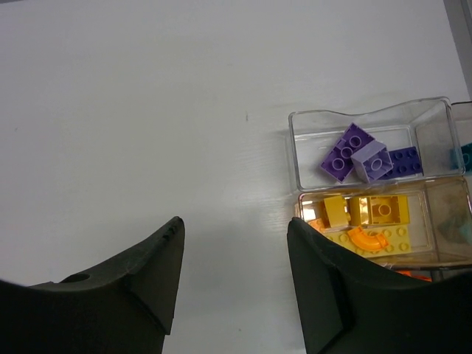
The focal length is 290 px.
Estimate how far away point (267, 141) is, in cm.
35.0
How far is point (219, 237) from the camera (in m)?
0.34
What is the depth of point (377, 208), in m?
0.31
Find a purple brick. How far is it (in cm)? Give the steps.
Location: (372, 162)
Opposite edges: (355, 169), (388, 153)
Span in the image = √((388 − 355)² + (169 − 153)²) = 37 px
Real span ≈ 3.6 cm
Distance from the camera = focal length × real span / span in the image = 290 × 3.6 / 37 = 28.2 cm
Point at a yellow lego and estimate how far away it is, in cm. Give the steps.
Location: (371, 209)
Opposite edges: (350, 211), (408, 208)
Span in the image = √((408 − 350)² + (211 − 208)²) = 58 px
Real span ≈ 6.2 cm
Distance from the camera = focal length × real span / span in the image = 290 × 6.2 / 58 = 31.0 cm
